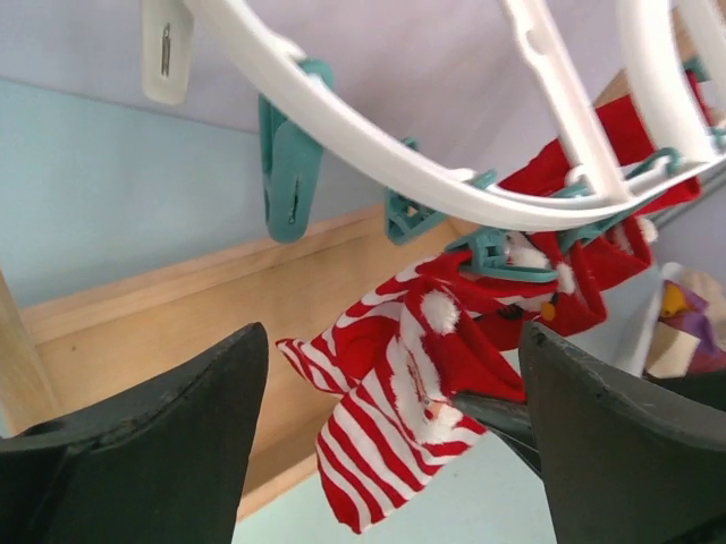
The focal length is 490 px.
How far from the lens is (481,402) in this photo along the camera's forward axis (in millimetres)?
210

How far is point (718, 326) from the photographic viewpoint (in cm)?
67.6

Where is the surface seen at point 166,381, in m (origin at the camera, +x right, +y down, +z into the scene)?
(-0.039, 0.022, 0.101)

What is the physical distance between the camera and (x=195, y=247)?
0.561m

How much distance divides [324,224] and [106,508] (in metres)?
0.518

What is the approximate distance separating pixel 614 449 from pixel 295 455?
0.435 metres

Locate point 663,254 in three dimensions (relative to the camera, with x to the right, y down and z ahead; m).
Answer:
(0.607, -0.036, 0.938)

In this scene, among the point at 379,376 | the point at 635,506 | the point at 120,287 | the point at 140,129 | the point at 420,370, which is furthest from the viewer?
the point at 140,129

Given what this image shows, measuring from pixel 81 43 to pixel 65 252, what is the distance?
0.230 meters

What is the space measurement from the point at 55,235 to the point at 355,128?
19.17 inches

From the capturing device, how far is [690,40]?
265 millimetres

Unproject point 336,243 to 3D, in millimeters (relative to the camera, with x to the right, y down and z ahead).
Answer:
(-32, -36, 617)

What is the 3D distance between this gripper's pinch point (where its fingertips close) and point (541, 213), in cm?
6.2

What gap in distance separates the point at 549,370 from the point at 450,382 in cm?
10.8

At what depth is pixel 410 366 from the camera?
0.256 metres

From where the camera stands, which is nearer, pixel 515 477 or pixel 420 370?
pixel 420 370

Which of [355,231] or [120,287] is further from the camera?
[355,231]

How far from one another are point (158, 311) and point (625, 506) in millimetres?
493

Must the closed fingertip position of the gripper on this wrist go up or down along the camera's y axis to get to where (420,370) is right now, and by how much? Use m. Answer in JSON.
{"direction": "down", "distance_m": 0.031}

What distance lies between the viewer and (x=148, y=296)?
47.9cm

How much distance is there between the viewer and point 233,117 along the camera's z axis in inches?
25.67

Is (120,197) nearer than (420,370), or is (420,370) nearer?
(420,370)

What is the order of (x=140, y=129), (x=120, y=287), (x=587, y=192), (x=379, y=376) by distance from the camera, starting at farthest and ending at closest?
(x=140, y=129) → (x=120, y=287) → (x=379, y=376) → (x=587, y=192)

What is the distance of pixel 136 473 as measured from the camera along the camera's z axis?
0.251ft

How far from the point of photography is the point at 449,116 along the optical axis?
2.229 feet

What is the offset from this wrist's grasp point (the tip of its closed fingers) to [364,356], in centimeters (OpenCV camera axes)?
(-0.8, 3.3, 14.6)

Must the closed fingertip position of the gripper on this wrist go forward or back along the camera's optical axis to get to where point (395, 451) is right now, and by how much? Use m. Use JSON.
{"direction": "forward", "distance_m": 0.142}
